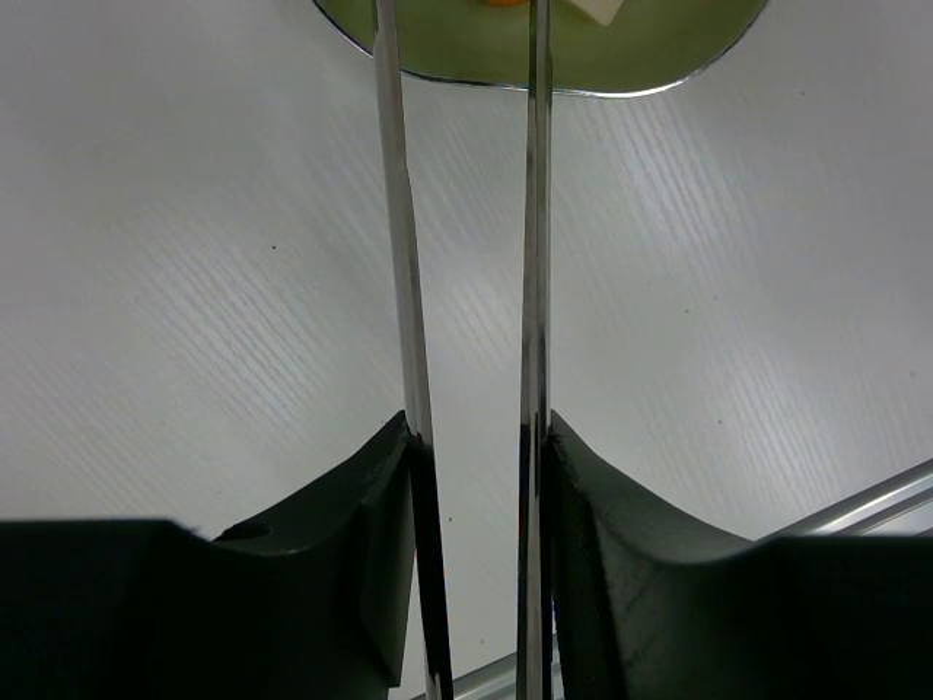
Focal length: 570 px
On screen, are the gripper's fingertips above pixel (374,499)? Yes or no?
yes

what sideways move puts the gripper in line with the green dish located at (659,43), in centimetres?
right: 5.5

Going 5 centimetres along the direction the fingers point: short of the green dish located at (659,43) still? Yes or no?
yes

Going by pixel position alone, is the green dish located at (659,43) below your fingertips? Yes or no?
no

